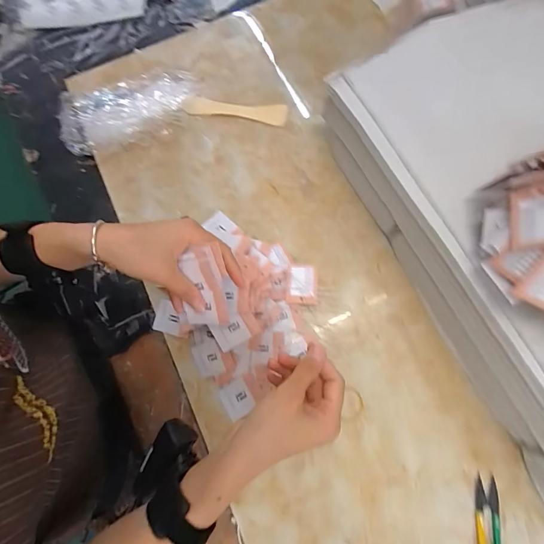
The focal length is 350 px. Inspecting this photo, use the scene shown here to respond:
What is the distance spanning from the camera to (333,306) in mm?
420

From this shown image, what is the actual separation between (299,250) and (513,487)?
13.66 inches

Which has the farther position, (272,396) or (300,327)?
(300,327)

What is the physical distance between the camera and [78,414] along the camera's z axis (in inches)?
13.63

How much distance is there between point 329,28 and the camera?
533 mm

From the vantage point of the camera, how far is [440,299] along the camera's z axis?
0.411 m

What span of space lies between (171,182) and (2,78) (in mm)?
358

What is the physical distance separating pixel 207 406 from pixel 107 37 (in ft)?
1.973

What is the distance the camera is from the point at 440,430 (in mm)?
381

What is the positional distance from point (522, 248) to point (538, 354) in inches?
3.98

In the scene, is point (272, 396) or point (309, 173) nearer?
point (272, 396)

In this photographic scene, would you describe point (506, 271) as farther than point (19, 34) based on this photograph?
No

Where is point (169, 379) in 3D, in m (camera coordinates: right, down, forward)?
(-0.123, 0.129, 0.415)

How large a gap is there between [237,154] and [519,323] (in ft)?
1.263

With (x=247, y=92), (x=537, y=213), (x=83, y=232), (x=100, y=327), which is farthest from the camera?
(x=247, y=92)

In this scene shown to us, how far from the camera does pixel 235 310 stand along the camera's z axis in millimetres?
380

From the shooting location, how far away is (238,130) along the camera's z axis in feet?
1.646

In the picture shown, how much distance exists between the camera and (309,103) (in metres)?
0.513

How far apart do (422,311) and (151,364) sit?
33.5 cm

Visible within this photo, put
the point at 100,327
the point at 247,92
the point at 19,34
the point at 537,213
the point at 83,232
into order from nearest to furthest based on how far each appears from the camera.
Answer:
1. the point at 537,213
2. the point at 83,232
3. the point at 100,327
4. the point at 247,92
5. the point at 19,34

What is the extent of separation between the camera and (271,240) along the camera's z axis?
1.472 ft

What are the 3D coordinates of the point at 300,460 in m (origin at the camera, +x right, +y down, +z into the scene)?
(0.031, 0.207, 0.378)

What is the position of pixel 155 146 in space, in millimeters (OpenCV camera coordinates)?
(-166, -178, 492)
